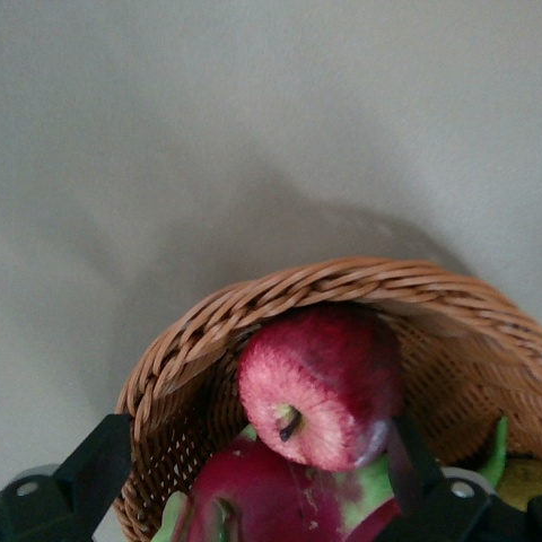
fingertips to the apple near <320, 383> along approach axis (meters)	0.011
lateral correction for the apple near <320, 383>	right
